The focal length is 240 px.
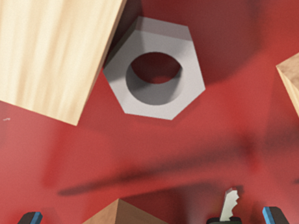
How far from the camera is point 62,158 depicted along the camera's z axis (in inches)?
4.23

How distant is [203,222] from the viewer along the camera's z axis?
137 mm

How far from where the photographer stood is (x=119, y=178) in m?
0.115

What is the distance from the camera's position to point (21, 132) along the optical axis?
0.099 metres

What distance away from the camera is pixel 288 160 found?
0.105 metres

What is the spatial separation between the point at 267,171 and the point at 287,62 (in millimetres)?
57

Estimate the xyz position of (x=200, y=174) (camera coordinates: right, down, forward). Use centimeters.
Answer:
(2.4, 3.0, 11.2)

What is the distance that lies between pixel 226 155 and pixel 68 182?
0.075m

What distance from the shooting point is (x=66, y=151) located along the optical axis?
105 millimetres

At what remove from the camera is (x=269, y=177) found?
11.2 cm

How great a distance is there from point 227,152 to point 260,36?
51 millimetres

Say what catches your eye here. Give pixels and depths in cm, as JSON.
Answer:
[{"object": "key", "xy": [225, 220], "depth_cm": 13.0}, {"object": "nut", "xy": [145, 92], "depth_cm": 7.8}]

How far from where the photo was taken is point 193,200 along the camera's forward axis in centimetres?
12.4

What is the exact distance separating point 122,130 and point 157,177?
3.2cm

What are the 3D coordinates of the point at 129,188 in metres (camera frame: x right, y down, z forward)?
(-0.010, 0.038, 0.119)
